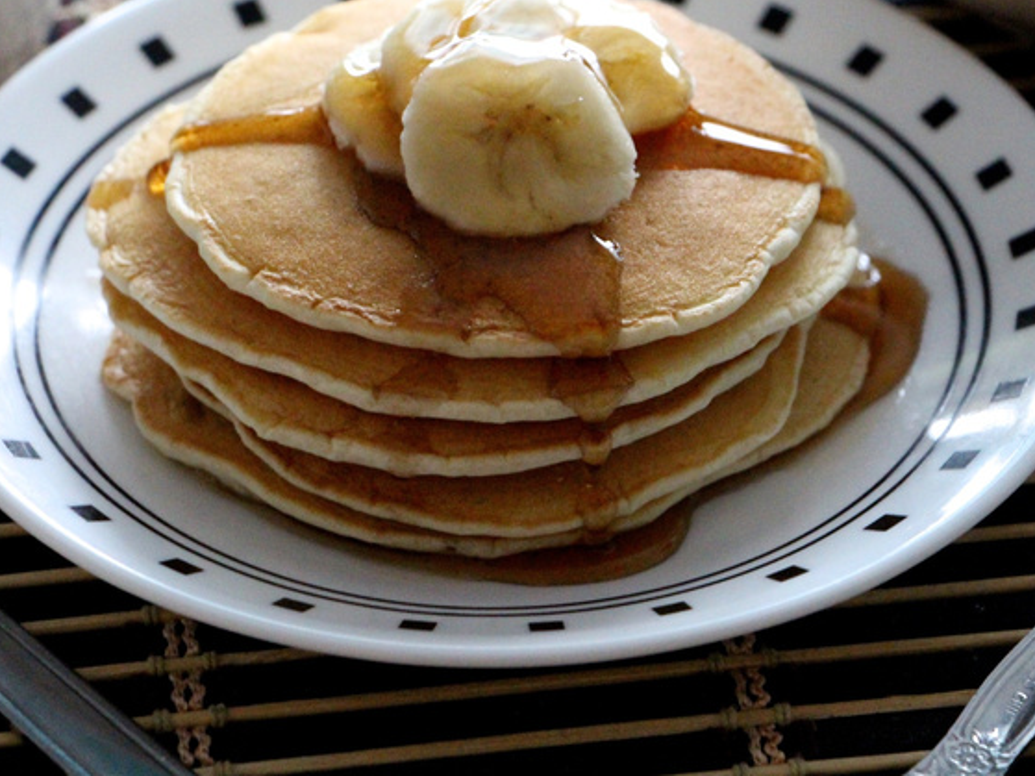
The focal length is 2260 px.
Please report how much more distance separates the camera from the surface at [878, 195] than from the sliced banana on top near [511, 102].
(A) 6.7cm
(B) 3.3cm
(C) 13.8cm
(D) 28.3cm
(A)

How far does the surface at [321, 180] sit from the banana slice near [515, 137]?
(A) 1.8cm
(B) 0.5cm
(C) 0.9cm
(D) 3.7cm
(D)

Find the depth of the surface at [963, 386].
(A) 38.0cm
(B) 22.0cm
(A)

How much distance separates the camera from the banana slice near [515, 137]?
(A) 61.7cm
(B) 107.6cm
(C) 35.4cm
(C)

